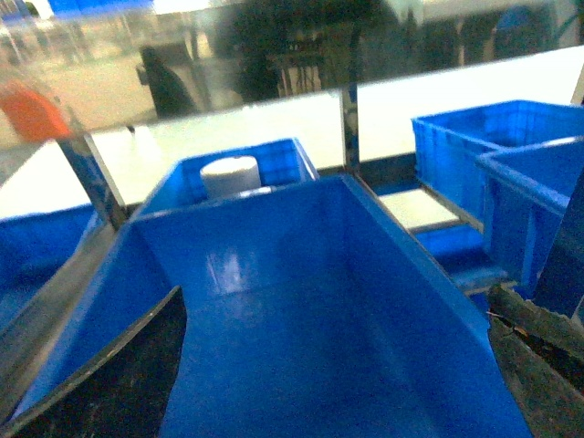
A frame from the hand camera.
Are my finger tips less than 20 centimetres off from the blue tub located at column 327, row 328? Nope
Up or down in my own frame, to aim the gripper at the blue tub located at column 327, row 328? Down
